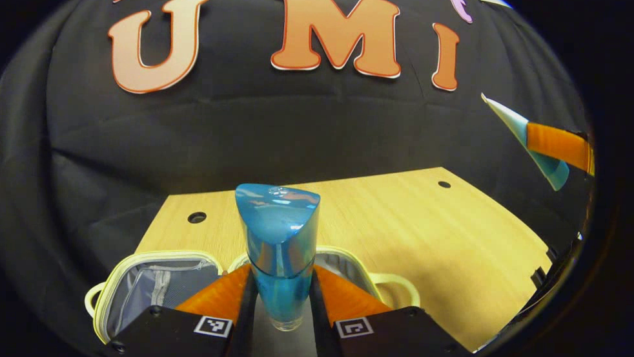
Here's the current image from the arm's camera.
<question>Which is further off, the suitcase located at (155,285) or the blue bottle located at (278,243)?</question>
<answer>the suitcase</answer>
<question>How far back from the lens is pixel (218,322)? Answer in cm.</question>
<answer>5.9 cm</answer>
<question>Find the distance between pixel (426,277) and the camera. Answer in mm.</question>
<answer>367 mm</answer>
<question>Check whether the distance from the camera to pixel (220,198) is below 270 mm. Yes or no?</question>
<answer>no</answer>
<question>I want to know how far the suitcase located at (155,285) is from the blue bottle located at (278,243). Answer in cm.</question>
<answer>38.9 cm</answer>
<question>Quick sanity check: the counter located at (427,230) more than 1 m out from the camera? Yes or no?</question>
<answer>no</answer>
